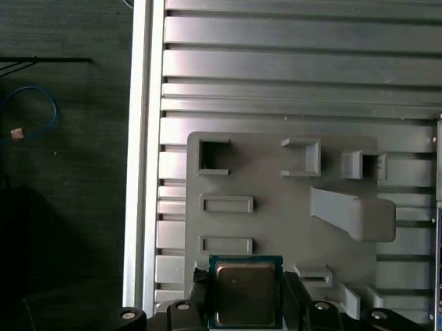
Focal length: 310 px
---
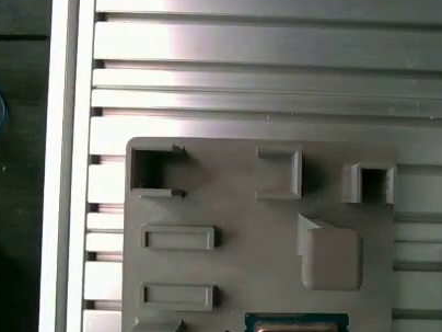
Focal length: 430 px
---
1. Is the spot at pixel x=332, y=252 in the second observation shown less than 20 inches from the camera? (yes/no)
yes
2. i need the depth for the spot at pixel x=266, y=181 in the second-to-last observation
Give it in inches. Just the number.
13.7
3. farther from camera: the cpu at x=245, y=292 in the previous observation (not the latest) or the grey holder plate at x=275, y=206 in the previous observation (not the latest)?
grey holder plate
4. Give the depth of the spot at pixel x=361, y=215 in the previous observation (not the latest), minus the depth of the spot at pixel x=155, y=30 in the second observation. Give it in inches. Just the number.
-6.5
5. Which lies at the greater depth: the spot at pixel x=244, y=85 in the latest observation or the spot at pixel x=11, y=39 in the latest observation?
spot at pixel x=11, y=39 in the latest observation
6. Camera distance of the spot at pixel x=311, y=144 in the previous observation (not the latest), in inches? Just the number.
12.7
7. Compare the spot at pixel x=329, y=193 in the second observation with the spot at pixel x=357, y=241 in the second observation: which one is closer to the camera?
spot at pixel x=357, y=241 in the second observation
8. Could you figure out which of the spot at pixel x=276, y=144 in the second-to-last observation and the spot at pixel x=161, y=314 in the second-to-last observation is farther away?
spot at pixel x=276, y=144 in the second-to-last observation
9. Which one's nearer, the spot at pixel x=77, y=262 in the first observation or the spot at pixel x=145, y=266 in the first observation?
spot at pixel x=145, y=266 in the first observation
